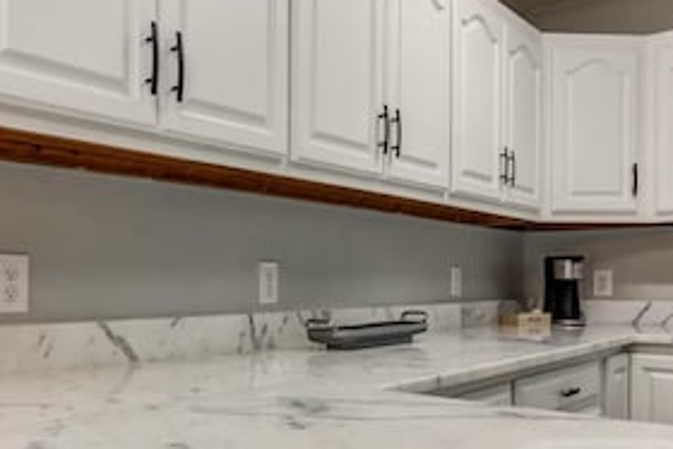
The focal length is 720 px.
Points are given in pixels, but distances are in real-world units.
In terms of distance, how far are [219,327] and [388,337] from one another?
533mm

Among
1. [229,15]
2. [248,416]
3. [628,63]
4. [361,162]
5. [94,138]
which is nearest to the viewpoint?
[248,416]

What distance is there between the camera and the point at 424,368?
1644mm

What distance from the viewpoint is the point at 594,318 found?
337 cm

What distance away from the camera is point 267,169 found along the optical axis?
1.67 metres

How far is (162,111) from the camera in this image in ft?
4.58

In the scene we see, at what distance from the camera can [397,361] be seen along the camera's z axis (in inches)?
70.1

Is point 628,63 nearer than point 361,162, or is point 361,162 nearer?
point 361,162

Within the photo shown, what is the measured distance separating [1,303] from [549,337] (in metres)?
1.88

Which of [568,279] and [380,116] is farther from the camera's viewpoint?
[568,279]

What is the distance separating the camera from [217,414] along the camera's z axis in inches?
39.8

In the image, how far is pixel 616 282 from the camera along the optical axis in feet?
11.0

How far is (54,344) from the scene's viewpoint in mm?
1475

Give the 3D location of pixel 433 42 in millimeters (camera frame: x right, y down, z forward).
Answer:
(291, -551, 2309)

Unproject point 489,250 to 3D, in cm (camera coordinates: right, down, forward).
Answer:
(67, 13, 329)

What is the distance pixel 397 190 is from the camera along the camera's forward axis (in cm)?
213

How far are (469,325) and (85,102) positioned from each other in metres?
2.13

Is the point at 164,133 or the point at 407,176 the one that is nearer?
the point at 164,133

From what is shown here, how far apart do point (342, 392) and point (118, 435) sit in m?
0.46

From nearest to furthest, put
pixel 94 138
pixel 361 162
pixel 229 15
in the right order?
pixel 94 138
pixel 229 15
pixel 361 162

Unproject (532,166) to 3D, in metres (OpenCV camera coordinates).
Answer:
(0.75, -0.21, 2.90)

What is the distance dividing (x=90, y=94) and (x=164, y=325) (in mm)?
659

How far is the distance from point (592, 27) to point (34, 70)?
2.93 m
